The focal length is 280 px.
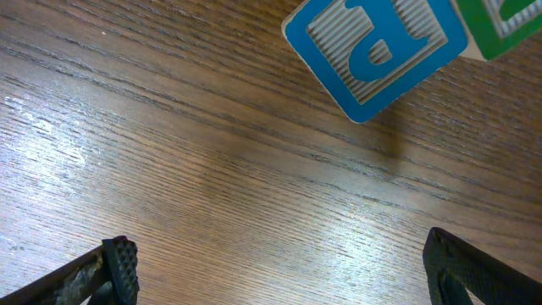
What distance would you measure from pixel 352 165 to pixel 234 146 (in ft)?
0.152

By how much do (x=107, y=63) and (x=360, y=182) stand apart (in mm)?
102

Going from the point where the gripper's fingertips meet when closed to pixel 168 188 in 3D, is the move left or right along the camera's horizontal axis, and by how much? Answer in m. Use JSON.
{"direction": "left", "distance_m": 0.042}

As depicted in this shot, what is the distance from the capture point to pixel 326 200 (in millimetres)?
114

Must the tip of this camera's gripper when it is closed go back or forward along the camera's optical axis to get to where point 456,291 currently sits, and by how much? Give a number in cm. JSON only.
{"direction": "back", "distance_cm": 2.2}

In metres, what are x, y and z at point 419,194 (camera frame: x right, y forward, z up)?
(0.060, 0.111, -0.017)

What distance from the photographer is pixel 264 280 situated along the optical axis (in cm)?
13.7

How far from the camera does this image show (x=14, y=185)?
0.117 metres

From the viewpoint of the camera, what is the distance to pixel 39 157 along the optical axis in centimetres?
11.0

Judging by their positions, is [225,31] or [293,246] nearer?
[225,31]

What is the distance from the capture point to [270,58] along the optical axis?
9.0 cm

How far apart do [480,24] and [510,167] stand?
75 mm

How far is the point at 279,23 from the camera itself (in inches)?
3.35

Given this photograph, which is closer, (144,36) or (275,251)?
(144,36)

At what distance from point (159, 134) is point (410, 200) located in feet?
0.339

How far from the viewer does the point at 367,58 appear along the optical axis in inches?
2.39

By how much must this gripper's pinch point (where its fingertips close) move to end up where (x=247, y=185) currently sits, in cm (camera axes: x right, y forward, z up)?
(-0.9, 1.7, 2.1)

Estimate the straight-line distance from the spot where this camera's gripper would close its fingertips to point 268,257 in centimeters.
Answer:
3.8

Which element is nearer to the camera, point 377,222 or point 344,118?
point 344,118

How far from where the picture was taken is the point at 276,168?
0.355 feet

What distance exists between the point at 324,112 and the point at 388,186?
0.137ft

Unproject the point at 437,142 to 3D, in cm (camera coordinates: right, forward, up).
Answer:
(6.1, 10.1, 0.4)

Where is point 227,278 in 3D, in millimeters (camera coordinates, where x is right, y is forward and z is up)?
(-22, 138, -63)

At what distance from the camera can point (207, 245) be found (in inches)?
5.05

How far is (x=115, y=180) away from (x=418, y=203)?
12.6 cm
